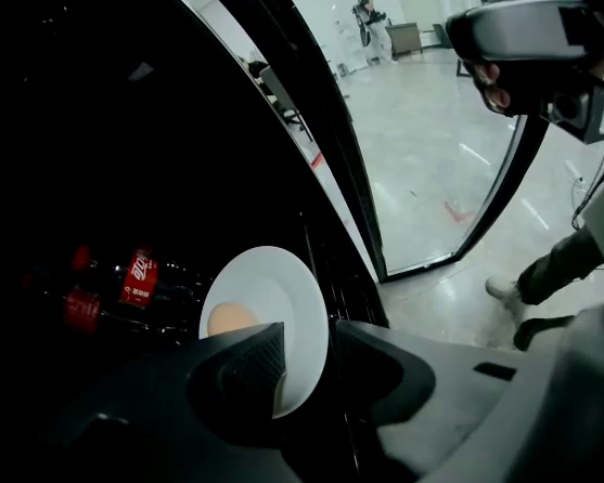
please estimate depth for the spot at 299,126
That's 78.3 in.
please estimate depth for the spot at 384,119
That's 50.0 in.
please estimate depth for the spot at 462,297
That's 19.8 in.
please estimate depth for the spot at 384,292
That's 26.1 in.
please estimate depth for the spot at 409,121
That's 44.1 in.
please estimate depth for the spot at 425,116
That's 42.2 in.
